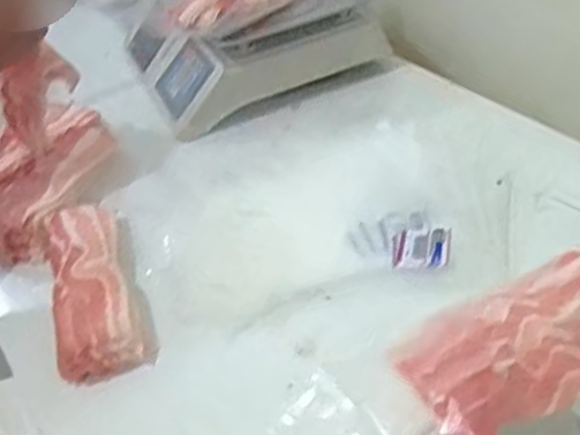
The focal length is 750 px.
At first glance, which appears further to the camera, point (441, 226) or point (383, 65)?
point (383, 65)

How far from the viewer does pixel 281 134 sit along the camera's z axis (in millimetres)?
941

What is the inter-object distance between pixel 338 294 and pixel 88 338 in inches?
9.27

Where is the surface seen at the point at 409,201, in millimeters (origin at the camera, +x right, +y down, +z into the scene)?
(129, -17, 803)

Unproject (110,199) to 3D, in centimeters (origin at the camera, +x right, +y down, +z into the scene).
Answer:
(-21.2, -2.2, 89.7)

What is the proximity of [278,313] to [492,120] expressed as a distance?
1.197ft

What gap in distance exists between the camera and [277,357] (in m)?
0.677

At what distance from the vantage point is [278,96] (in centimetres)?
100.5

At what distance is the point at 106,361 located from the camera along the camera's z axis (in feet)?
2.283

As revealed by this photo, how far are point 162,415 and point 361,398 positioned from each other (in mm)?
174

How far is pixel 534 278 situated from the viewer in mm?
684

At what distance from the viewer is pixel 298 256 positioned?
77.1 centimetres

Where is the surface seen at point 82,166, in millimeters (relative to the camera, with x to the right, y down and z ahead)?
(-252, -62, 922)

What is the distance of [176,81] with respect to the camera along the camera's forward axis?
1.035 metres

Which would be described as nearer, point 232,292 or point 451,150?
point 232,292

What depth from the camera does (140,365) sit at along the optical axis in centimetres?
70.3

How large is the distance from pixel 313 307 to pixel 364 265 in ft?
0.232

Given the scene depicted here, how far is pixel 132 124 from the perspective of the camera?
1.033 meters

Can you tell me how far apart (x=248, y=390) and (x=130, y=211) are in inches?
11.35

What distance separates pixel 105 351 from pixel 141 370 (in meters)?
0.037

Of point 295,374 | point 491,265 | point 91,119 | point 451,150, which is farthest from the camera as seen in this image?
point 91,119

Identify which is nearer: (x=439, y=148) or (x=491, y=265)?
(x=491, y=265)

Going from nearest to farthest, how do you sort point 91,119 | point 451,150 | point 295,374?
point 295,374 < point 451,150 < point 91,119
